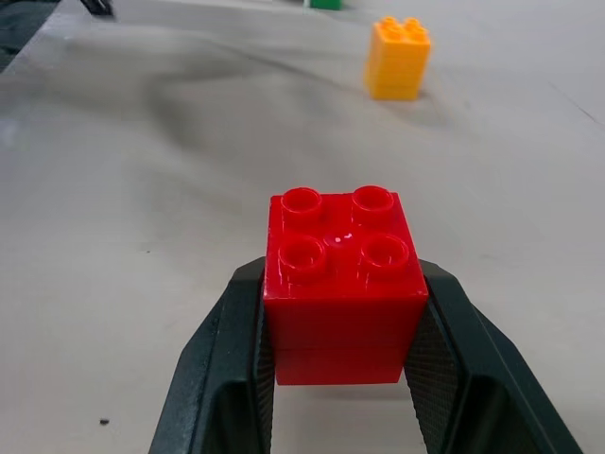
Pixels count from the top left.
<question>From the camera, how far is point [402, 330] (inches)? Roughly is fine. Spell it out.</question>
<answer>three inches</answer>
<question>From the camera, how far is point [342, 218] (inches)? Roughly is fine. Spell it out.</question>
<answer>three inches</answer>
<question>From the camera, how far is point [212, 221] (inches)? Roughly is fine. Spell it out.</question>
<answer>six inches</answer>
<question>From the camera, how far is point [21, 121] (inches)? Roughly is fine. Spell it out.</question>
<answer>eight inches</answer>
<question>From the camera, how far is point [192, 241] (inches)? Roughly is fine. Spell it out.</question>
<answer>six inches</answer>
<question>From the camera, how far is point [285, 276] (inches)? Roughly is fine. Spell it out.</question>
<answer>three inches</answer>
